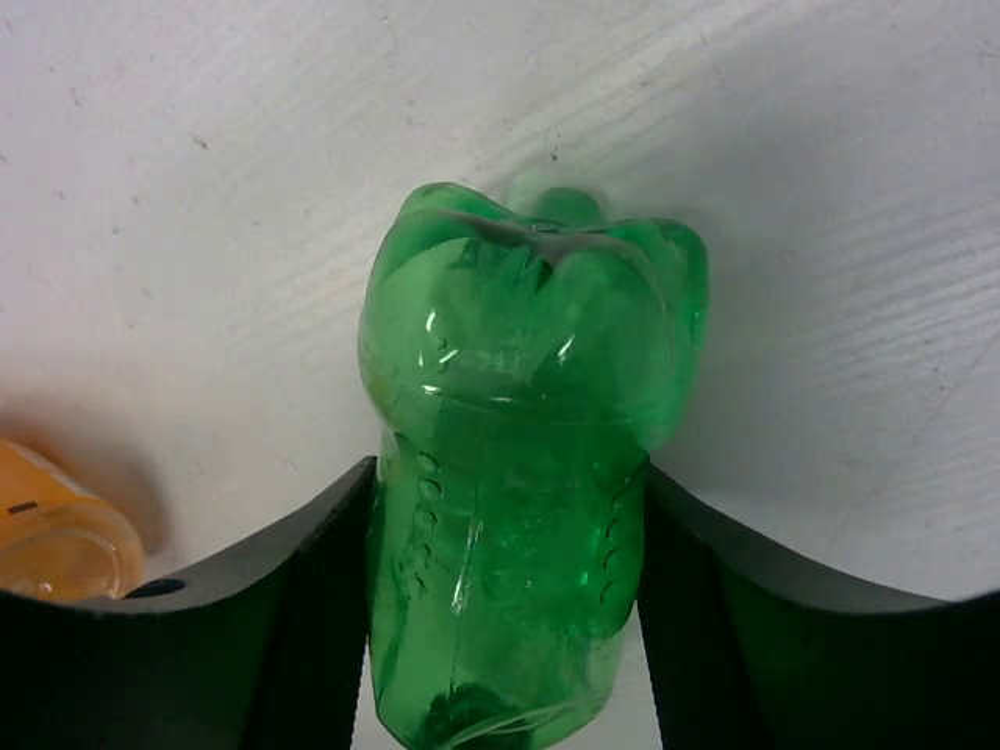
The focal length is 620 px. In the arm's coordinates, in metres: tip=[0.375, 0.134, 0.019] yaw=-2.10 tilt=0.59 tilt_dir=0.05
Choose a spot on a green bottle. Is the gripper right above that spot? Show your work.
Green bottle: pixel (524, 516)
Where the gripper would land: (506, 458)
Offset right in the image ≈ 0.019 m
Offset up in the image ≈ 0.015 m (measured parallel to the ground, though from here the point appears below the landing spot)
Image right, in the arm's axes = (cos(yaw), sin(yaw)) = (cos(-2.10), sin(-2.10)) = (-0.505, -0.863)
Image up, in the arm's axes = (-sin(yaw), cos(yaw)) = (0.863, -0.505)
Move = offset right · image right + offset up · image up = 0.019 · (-0.505, -0.863) + 0.015 · (0.863, -0.505) = (0.003, -0.024) m
Target = tip + move = (0.375, 0.134) + (0.003, -0.024) = (0.378, 0.110) m
Length of the move = √(0.003² + (-0.024)²) = 0.024 m
Lined up (within 0.02 m)? 0.024 ≥ 0.02, so no
